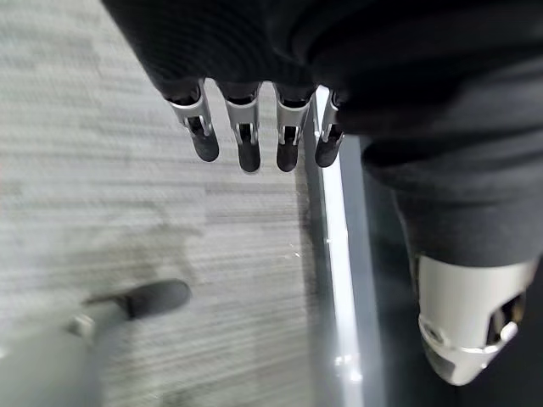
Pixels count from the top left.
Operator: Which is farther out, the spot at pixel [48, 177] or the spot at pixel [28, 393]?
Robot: spot at pixel [48, 177]
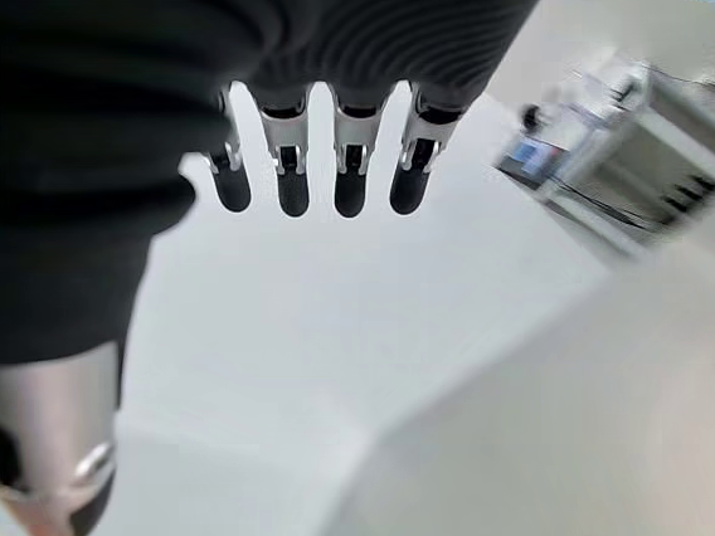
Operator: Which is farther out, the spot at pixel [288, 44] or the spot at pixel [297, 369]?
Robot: spot at pixel [297, 369]
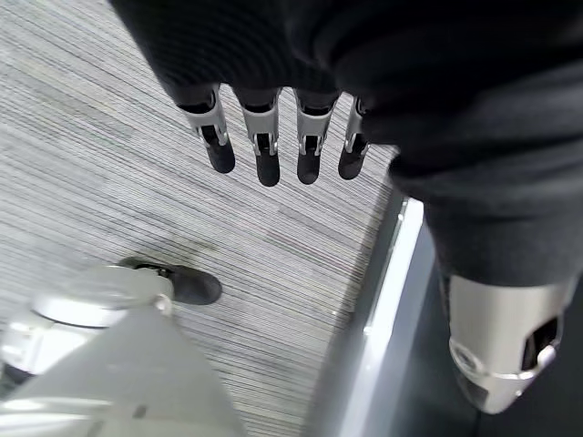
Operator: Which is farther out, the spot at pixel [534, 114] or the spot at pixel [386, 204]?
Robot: spot at pixel [386, 204]
